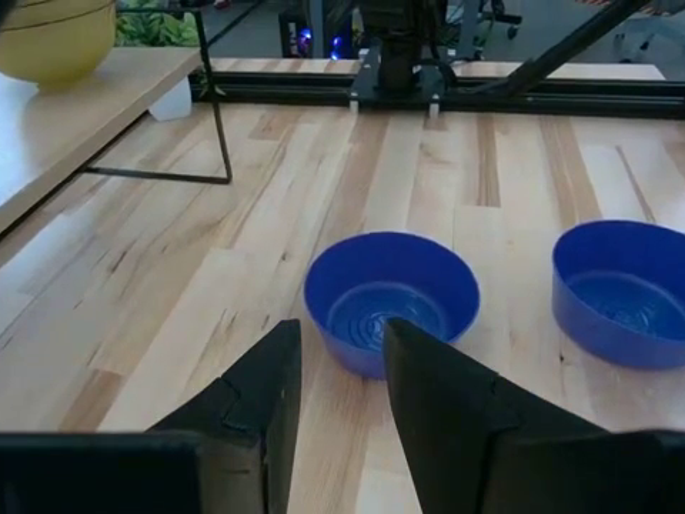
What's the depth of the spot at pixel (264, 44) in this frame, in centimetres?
I'd estimate 294.7 centimetres.
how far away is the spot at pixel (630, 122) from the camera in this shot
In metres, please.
Close to 0.623 metres.
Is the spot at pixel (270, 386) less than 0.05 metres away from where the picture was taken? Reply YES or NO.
NO.
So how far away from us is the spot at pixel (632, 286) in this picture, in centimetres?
The camera is 39.4 centimetres from the spot at pixel (632, 286).
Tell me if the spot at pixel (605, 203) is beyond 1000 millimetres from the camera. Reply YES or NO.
NO.
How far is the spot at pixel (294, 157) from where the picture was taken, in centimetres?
It's about 57.8 centimetres away.
